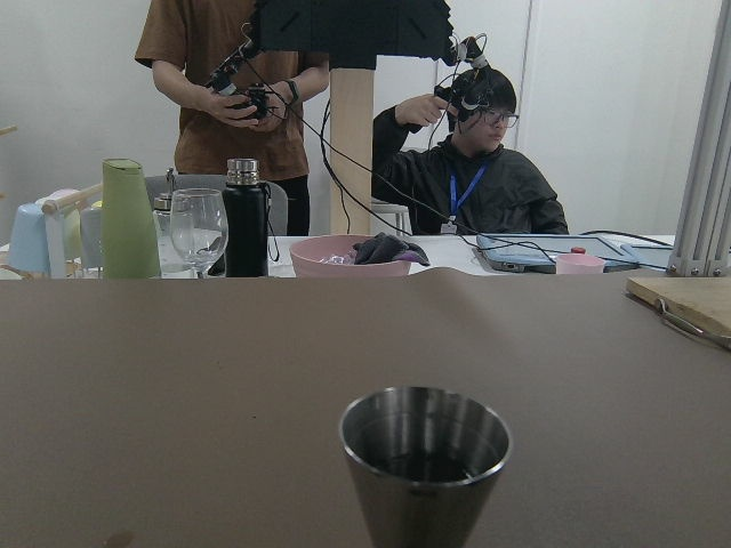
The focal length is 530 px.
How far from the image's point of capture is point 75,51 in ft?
7.340

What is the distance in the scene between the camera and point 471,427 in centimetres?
15.9

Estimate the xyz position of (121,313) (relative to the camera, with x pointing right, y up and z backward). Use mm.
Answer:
(-245, -36, -532)

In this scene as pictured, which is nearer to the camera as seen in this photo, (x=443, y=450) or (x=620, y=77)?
(x=443, y=450)

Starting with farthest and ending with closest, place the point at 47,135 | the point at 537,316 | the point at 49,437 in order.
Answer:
the point at 47,135 → the point at 537,316 → the point at 49,437

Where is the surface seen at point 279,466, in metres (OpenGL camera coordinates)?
(-0.051, -0.111, -0.312)

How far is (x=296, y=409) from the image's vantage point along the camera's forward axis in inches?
14.59

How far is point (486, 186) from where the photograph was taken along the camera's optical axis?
1678 millimetres

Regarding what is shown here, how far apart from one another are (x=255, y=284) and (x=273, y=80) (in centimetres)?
104.1

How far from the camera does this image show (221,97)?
1333 millimetres

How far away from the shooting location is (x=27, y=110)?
228.0 cm

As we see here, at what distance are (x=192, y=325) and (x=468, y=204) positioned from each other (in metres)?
1.289

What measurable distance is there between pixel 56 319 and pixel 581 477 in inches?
18.74

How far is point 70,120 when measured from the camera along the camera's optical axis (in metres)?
2.318

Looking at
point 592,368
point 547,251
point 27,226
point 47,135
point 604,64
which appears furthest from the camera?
point 604,64

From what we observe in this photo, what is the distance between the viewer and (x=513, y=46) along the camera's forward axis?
8.380 ft

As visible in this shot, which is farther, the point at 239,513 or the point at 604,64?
the point at 604,64

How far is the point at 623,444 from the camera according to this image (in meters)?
0.342

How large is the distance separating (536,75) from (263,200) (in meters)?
2.199

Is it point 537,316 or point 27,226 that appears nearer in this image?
point 537,316

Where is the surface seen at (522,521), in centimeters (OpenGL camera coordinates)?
(8.1, -12.7, -27.5)

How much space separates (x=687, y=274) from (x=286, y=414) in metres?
0.586

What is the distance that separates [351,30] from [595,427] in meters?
1.025
